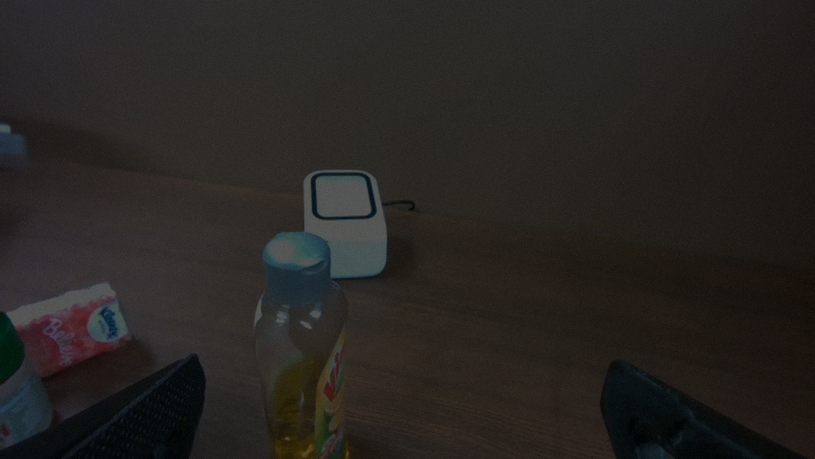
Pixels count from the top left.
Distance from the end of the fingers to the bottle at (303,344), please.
0.112 m
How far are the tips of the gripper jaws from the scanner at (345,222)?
0.365 m
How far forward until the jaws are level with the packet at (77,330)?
0.178 m
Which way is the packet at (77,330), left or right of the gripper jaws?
left
